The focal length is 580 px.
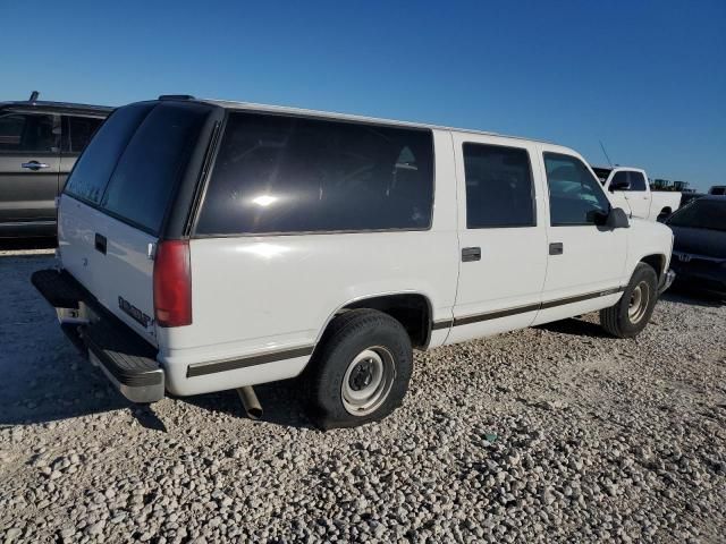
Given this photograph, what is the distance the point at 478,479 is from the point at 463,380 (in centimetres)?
136

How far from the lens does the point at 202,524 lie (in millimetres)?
2611

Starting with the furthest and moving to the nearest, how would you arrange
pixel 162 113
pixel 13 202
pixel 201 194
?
pixel 13 202 > pixel 162 113 > pixel 201 194

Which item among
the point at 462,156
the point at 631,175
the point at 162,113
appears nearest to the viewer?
the point at 162,113

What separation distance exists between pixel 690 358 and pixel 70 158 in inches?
284

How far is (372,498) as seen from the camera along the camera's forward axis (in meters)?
2.90

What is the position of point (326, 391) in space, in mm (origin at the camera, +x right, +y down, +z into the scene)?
(-208, 675, 3289)

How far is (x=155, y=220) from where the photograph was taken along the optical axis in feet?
9.11

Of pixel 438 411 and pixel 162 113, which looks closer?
pixel 162 113

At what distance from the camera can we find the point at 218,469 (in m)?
3.03

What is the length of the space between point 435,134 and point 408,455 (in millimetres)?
1994

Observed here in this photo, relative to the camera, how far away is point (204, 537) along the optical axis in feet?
8.28

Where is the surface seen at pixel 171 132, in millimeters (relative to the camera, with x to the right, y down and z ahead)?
(-993, -728, 3029)

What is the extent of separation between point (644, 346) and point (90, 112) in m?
6.89

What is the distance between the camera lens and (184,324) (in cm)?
269

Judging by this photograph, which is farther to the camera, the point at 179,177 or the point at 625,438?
the point at 625,438

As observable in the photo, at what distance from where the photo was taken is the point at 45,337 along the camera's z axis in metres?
4.56

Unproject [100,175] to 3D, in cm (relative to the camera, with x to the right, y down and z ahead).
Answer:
(-160, -59, 356)

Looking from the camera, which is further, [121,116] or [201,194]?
[121,116]

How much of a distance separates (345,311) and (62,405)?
1.84 meters

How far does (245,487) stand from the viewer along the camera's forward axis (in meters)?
2.90

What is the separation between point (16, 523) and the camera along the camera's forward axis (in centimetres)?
252

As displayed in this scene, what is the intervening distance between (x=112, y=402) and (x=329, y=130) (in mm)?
2145
